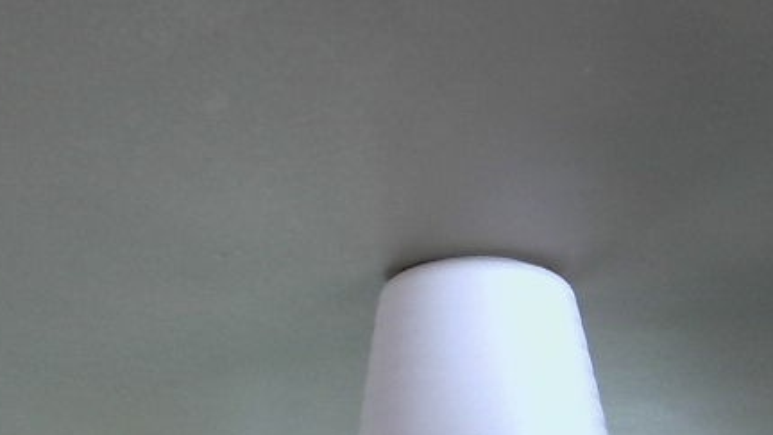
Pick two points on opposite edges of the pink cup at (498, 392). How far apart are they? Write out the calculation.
True size ≈ 6.0 cm
Edge pixels: (365, 392), (598, 392)
Size in pixels = 598 − 365 = 233 px
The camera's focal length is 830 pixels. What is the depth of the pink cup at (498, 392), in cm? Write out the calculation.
Depth = focal length × true size / size in pixels = 830 × 6.0 / 233 = 21.4 cm
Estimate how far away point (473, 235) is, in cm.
21.6
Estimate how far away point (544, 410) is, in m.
0.199
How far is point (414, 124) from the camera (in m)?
0.163
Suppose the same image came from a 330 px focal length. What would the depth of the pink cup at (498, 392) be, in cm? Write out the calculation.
Depth = focal length × true size / size in pixels = 330 × 6.0 / 233 = 8.5 cm
